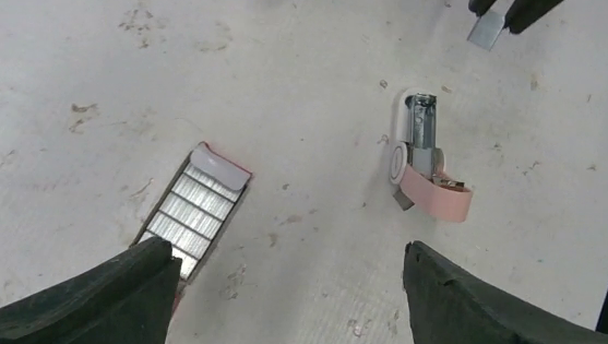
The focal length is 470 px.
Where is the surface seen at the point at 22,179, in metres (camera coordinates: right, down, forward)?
(-0.161, 0.004, 0.268)

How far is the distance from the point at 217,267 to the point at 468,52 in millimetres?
219

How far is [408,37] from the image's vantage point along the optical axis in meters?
0.32

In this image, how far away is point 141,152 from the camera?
0.28 meters

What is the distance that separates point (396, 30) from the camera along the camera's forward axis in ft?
1.06

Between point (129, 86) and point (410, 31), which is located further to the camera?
point (410, 31)

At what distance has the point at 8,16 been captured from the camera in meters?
0.28

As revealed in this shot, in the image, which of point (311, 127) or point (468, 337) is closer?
point (468, 337)

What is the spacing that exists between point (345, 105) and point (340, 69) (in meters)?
0.02

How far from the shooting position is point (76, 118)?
280mm

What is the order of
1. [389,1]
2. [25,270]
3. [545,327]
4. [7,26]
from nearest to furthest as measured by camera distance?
[545,327], [25,270], [7,26], [389,1]

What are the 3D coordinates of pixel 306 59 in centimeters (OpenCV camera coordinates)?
(0.1, -7.2, 30.8)

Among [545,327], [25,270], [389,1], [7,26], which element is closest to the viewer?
[545,327]

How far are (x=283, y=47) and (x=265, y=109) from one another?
44 millimetres

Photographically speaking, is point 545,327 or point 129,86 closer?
point 545,327

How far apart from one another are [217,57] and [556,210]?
24.3 centimetres

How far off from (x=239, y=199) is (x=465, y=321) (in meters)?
0.20

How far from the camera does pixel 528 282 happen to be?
30.1 cm

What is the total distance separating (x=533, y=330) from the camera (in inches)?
3.00

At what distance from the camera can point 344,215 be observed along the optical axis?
0.957 ft

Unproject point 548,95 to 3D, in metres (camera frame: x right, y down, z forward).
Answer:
(0.170, -0.053, 0.330)

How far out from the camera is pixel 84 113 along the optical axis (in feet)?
0.92

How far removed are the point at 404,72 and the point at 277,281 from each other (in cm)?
15.9
